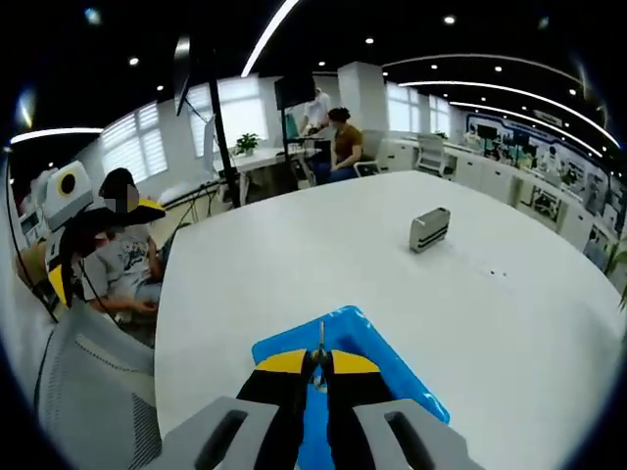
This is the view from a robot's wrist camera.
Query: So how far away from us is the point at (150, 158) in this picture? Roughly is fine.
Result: roughly 2.7 meters
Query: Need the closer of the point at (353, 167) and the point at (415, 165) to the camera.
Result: the point at (353, 167)
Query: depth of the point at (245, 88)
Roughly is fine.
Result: roughly 2.9 meters
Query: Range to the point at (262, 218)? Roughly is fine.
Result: roughly 0.6 meters
